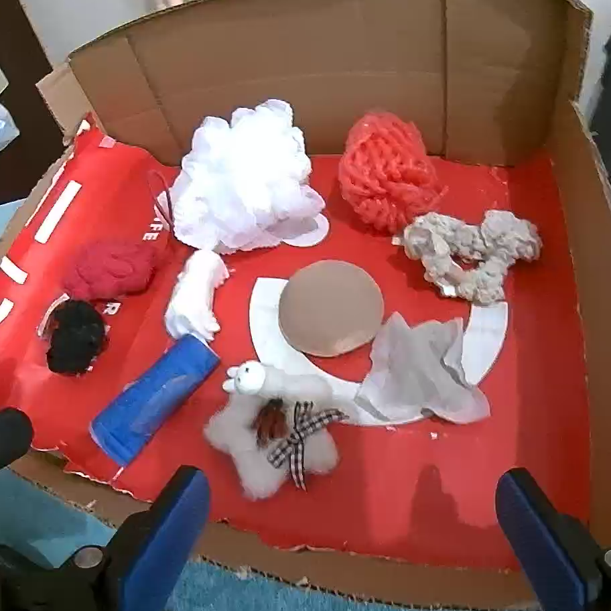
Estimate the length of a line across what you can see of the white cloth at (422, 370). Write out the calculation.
Physical size: about 4.1 cm
Opposite edges: (422, 412), (424, 323)
Size in the image = sqrt((424 - 422)^2 + (412 - 323)^2) = 89 px
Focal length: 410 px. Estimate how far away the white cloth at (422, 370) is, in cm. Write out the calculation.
Distance from the camera = focal length * physical size / size in the image = 410 * 4.1 / 89 = 18.9 cm
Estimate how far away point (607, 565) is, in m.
0.065
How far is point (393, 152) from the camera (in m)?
0.208
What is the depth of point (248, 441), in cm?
17.7
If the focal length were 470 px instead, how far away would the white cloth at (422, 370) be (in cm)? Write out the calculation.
Distance from the camera = focal length * physical size / size in the image = 470 * 4.1 / 89 = 21.7 cm
